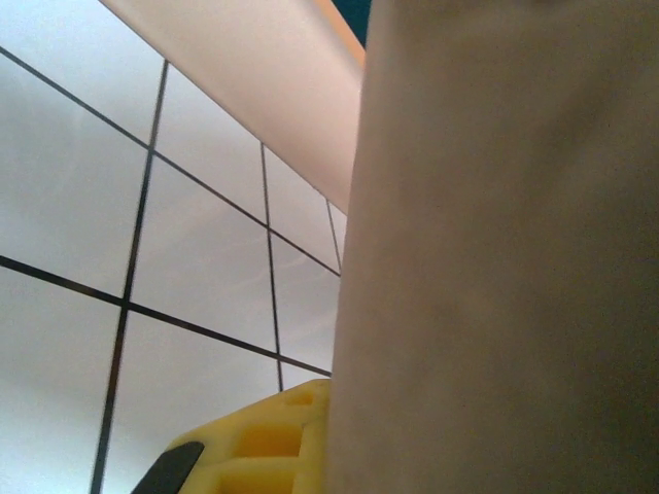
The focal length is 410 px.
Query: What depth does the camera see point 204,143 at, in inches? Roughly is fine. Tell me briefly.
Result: Looks like 11 inches.
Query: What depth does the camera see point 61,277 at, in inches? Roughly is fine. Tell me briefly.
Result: Estimated at 6 inches.
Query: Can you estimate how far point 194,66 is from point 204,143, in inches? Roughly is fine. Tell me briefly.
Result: Straight line: 3 inches.
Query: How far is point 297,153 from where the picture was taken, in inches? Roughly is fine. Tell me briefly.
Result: I'd say 16 inches.
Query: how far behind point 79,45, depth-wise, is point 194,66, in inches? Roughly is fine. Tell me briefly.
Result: Point 194,66 sits 4 inches further back.
